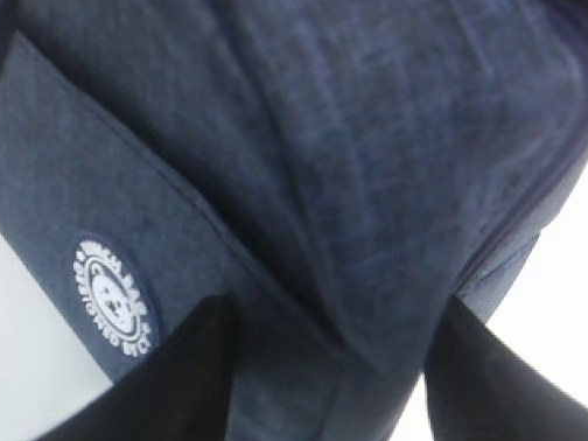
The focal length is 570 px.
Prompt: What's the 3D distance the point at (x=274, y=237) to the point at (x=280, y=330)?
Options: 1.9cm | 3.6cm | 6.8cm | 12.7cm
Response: 1.9cm

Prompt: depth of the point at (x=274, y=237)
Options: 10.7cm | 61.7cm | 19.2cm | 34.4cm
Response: 10.7cm

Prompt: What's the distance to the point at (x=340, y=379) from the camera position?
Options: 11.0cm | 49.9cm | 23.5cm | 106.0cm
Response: 11.0cm

